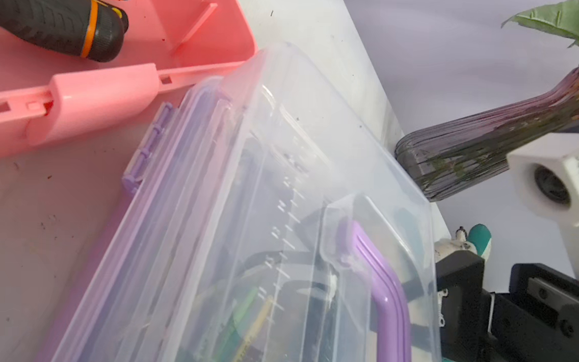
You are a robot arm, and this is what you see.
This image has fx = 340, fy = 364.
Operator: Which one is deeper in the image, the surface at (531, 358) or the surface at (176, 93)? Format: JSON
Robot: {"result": "surface at (531, 358)"}
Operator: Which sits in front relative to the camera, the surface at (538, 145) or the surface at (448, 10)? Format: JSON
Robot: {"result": "surface at (538, 145)"}
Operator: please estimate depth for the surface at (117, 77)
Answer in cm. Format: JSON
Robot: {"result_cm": 13.4}
